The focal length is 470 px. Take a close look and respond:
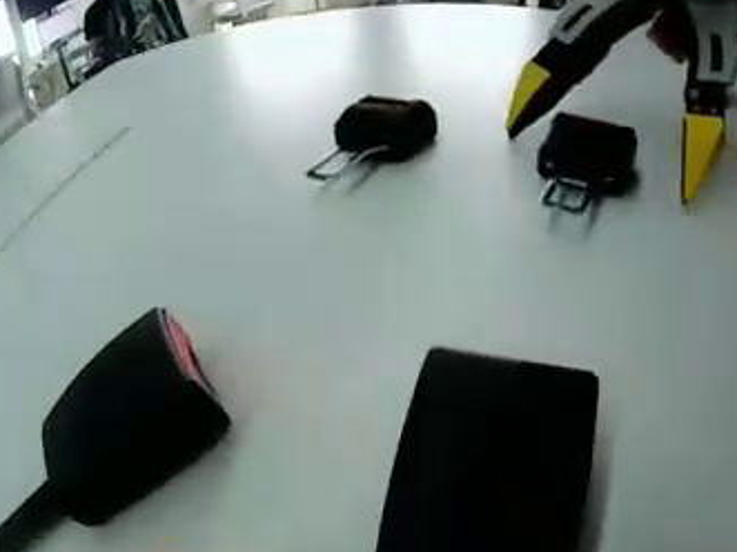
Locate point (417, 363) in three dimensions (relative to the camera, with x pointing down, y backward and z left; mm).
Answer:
(31, -165, -17)

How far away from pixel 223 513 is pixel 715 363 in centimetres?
18.4

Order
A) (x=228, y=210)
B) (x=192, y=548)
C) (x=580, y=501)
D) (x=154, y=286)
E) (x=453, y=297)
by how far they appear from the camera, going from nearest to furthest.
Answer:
1. (x=580, y=501)
2. (x=192, y=548)
3. (x=453, y=297)
4. (x=154, y=286)
5. (x=228, y=210)

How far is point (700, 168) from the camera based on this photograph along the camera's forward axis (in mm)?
201

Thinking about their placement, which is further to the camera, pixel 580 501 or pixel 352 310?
pixel 352 310

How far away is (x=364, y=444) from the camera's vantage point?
0.478ft

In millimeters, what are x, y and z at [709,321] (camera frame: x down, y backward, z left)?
(15, -153, -135)

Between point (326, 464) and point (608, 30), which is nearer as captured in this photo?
point (326, 464)

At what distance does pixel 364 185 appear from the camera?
0.25 m

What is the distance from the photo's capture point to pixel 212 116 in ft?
1.27

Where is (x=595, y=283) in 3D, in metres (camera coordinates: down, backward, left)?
(0.002, -0.177, -0.092)

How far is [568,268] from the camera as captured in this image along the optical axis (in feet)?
0.61

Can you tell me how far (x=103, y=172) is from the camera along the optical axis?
36.6cm

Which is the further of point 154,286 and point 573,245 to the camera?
point 154,286

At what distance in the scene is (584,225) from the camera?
0.20m

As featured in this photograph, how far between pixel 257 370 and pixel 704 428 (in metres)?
0.16

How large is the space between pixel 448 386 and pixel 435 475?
25 mm

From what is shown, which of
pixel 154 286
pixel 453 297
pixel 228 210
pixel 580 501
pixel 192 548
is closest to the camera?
pixel 580 501

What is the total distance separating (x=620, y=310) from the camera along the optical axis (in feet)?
0.54

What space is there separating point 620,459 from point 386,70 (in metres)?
0.37

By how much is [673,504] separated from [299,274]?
173mm

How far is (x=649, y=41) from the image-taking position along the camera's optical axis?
43.9 centimetres

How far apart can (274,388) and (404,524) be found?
0.267ft
